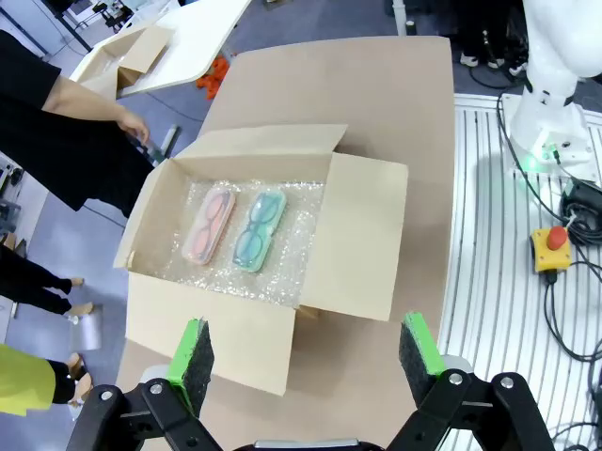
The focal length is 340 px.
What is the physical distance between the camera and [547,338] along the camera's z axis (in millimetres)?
514

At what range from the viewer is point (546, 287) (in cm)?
54.9

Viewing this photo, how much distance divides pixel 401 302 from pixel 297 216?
238 mm

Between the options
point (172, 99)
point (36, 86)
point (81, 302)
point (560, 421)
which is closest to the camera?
point (560, 421)

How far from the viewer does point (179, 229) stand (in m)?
0.69

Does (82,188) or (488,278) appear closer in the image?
(488,278)

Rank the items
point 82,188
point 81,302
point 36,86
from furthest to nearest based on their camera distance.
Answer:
point 81,302
point 82,188
point 36,86

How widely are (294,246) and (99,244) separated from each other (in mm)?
2125

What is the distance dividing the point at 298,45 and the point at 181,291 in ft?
2.31

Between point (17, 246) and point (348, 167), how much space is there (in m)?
3.55

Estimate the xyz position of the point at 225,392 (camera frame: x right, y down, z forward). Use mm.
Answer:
(-132, 283, 541)

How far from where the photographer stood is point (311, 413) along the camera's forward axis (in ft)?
1.58

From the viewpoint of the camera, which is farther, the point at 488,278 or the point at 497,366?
the point at 488,278

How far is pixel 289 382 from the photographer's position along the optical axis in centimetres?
51.4

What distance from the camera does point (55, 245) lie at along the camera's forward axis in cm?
237.6

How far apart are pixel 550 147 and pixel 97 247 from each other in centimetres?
256.9

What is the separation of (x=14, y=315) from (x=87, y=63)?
2.50 metres

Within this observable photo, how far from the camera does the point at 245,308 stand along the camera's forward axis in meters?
0.48

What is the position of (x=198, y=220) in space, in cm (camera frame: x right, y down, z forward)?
(-20.3, -2.1, 65.9)

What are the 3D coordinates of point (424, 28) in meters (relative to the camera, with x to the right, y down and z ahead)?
(0.848, -1.382, 1.940)

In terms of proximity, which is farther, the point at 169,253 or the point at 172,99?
the point at 172,99

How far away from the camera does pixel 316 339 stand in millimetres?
530

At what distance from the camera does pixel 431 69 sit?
2.182 feet
